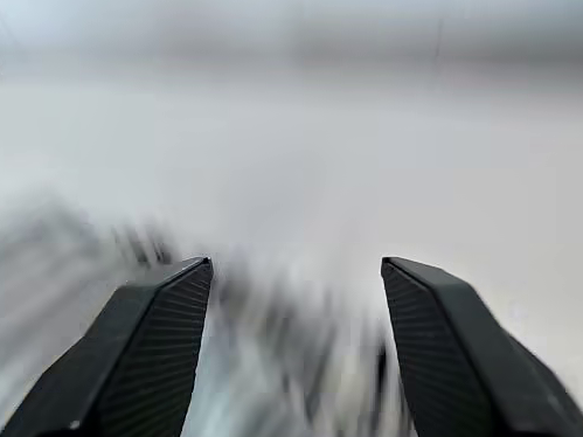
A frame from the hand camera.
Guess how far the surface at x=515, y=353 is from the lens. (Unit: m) That's 0.054m.
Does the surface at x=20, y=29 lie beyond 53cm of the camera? yes
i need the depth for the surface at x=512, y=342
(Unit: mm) Around 56mm.
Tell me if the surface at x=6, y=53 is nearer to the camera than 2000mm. yes
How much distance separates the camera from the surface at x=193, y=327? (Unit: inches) 3.3in, roughly.
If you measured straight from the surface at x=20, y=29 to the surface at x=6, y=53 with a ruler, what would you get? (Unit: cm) 9.6cm or so.
